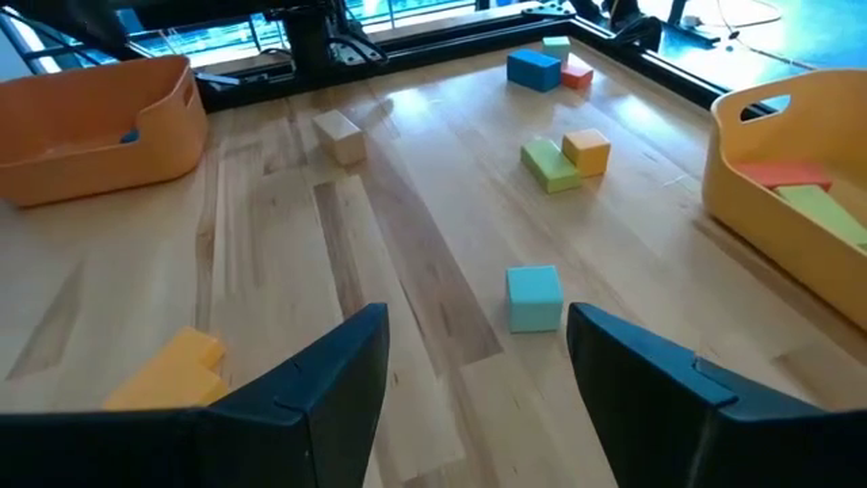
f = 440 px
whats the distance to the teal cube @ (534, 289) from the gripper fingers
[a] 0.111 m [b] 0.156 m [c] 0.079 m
[b] 0.156 m

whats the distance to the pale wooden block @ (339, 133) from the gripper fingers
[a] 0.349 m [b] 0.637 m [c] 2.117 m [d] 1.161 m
[a] 0.349 m

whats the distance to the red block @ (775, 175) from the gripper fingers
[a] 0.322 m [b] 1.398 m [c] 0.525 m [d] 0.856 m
[a] 0.322 m

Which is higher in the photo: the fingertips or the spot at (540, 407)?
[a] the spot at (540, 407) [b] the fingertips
[b] the fingertips

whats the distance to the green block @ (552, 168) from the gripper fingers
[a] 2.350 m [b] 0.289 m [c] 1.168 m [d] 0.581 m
[b] 0.289 m

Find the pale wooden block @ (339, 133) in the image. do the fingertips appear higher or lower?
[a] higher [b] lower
[b] lower

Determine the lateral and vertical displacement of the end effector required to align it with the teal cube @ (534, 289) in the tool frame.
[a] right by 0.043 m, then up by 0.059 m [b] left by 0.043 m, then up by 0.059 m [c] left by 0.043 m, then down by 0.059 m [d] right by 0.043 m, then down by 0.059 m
[d] right by 0.043 m, then down by 0.059 m

